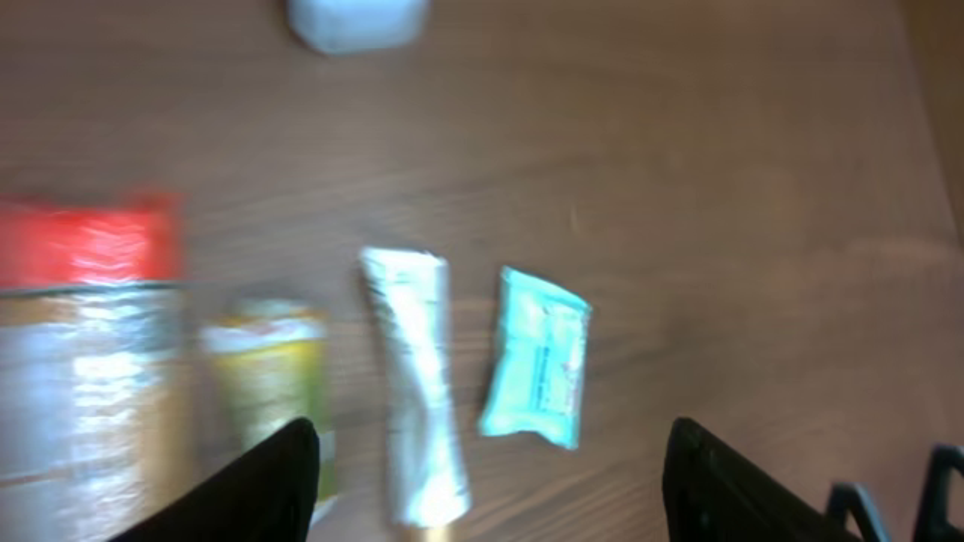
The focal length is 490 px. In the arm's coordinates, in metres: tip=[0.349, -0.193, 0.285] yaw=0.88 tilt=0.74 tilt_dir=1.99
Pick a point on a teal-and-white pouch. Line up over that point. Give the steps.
Teal-and-white pouch: at (544, 318)
Spot straight below the gripper: (333, 385)
Error right in the image ≈ 0.158 m
Error up in the image ≈ 0.053 m
Image right, in the arm's axes = (cos(yaw), sin(yaw)) = (cos(0.88), sin(0.88)) = (0.637, 0.771)
Image up, in the arm's axes = (-sin(yaw), cos(yaw)) = (-0.771, 0.637)
Move = error right * image right + error up * image up = 0.158 * (0.637, 0.771) + 0.053 * (-0.771, 0.637) = (0.060, 0.156) m
Target = tip + move = (0.349, -0.193) + (0.060, 0.156) = (0.409, -0.037) m
Distance to move = sqrt(0.060^2 + 0.156^2) = 0.167 m
Lined up before the move (within 0.02 m)? 0.167 >= 0.02, so no
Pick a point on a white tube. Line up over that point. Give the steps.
White tube: at (407, 273)
Spot straight below the gripper: (333, 385)
Error right in the image ≈ 0.042 m
Error up in the image ≈ 0.080 m
Image right, in the arm's axes = (cos(yaw), sin(yaw)) = (cos(0.88), sin(0.88)) = (0.637, 0.771)
Image up, in the arm's axes = (-sin(yaw), cos(yaw)) = (-0.771, 0.637)
Move = error right * image right + error up * image up = 0.042 * (0.637, 0.771) + 0.080 * (-0.771, 0.637) = (-0.035, 0.083) m
Target = tip + move = (0.349, -0.193) + (-0.035, 0.083) = (0.314, -0.110) m
Distance to move = sqrt((-0.035)^2 + 0.083^2) = 0.090 m
Lined up before the move (within 0.02 m)? 0.090 >= 0.02, so no
